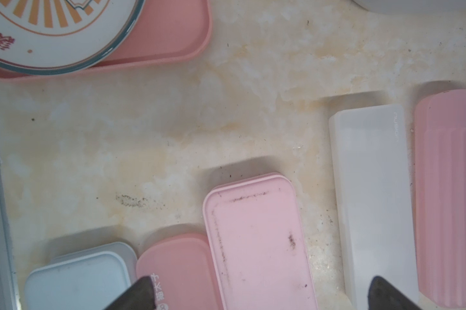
Give the two-axis move, ignoring depth, that centers the gripper on the plate @ (41, 14).
8 inches to the left, 4 inches up
State the lateral offset of the pale pink case @ (177, 262) with respect to the gripper tips.
3 inches to the left
How far must the end effector move forward until its tips are level with the plate @ (41, 14)?
Approx. 7 inches
